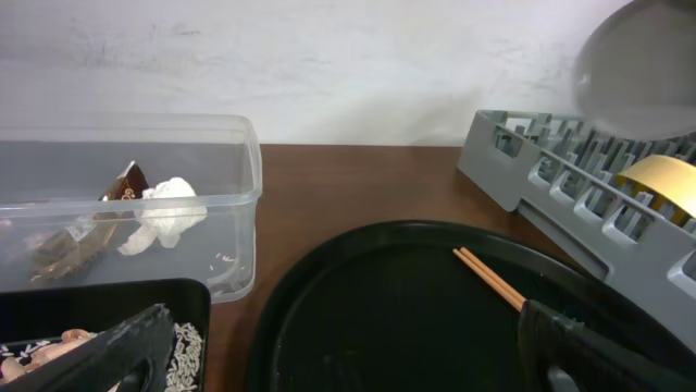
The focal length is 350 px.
Seen from the wrist camera, the round black tray seen at (385, 320) is offset from the fingertips by 3 centimeters to the right.
From the viewpoint of this photo, the round black tray seen at (385, 320) is 32 centimeters away.
